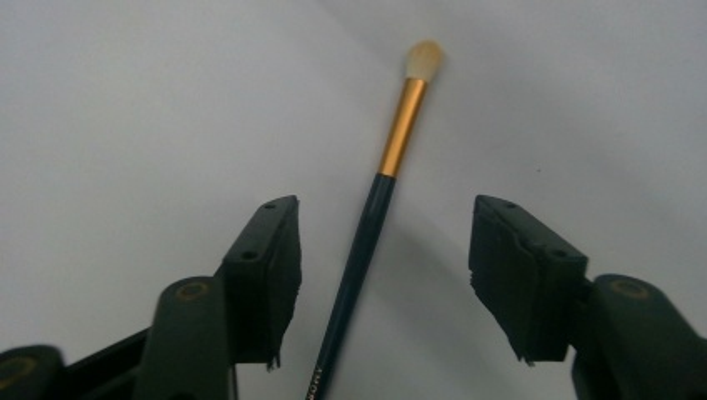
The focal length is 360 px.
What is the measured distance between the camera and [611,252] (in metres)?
0.128

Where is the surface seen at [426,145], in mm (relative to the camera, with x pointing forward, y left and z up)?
(130, -26, 19)

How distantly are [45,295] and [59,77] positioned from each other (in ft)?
0.272

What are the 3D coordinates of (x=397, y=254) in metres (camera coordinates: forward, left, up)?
(0.131, -0.016, -0.020)

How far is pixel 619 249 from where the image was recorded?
12.8cm

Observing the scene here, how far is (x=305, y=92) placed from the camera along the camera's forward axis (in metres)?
0.131

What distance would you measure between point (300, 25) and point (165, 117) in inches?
2.37

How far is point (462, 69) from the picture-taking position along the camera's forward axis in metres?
0.129

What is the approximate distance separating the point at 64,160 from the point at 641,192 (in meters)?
0.211

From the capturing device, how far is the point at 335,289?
0.434 feet

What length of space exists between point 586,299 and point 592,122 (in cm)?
8.6

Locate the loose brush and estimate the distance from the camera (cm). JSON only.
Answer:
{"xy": [376, 217], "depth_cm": 12.6}

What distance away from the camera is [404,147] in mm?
124

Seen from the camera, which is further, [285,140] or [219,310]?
[285,140]

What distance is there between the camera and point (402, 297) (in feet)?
0.430

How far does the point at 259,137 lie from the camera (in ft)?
0.434

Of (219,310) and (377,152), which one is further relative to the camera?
(377,152)
